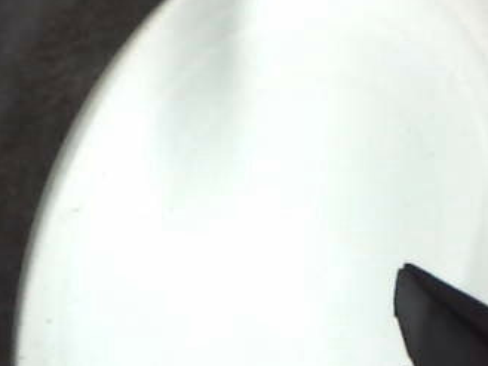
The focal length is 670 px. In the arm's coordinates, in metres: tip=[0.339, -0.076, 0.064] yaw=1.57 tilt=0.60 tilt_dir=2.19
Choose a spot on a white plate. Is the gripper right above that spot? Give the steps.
White plate: at (350, 102)
Going straight down, the gripper lands at: (77, 250)
Gap right in the picture: about 0.091 m
Gap up in the picture: about 0.034 m
Picture right, in the arm's axes = (cos(yaw), sin(yaw)) = (cos(1.57), sin(1.57)) = (0.001, 1.000)
Picture up, in the arm's axes = (-sin(yaw), cos(yaw)) = (-1.000, 0.001)
Move = gap right * picture right + gap up * picture up = 0.091 * (0.001, 1.000) + 0.034 * (-1.000, 0.001) = (-0.034, 0.091) m
New position = tip + move = (0.339, -0.076) + (-0.034, 0.091) = (0.305, 0.015) m
Length of the move = sqrt((-0.034)^2 + 0.091^2) = 0.097 m
Lined up (within 0.02 m)? 0.097 >= 0.02, so no
